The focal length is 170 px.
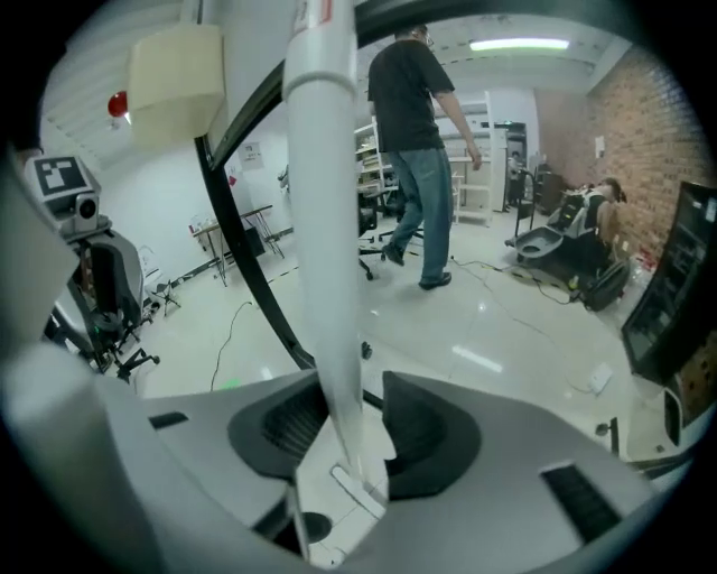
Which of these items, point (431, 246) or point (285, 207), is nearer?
point (431, 246)

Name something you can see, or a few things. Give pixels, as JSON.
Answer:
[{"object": "handle", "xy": [326, 223]}]

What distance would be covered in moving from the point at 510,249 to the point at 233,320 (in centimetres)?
286.8

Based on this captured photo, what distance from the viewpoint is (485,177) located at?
2395 millimetres

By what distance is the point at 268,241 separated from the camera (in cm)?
315.2

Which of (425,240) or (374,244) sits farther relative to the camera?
(374,244)

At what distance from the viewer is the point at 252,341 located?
1005mm

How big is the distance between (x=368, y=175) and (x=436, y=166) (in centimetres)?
293.7

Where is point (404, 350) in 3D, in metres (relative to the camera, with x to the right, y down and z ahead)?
(0.242, 0.344, 0.806)

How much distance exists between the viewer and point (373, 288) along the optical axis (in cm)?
130.8

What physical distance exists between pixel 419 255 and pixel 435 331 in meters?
1.013

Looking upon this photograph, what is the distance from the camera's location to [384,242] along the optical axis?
2045mm

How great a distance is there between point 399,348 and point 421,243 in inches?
57.23

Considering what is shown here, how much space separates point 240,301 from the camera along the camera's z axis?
1.469 metres

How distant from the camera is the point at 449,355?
72.4 centimetres

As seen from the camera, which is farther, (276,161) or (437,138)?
(276,161)

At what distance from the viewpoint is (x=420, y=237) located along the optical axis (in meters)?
1.980

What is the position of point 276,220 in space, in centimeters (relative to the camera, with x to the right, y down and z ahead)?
(-180.6, -138.7, 341.8)
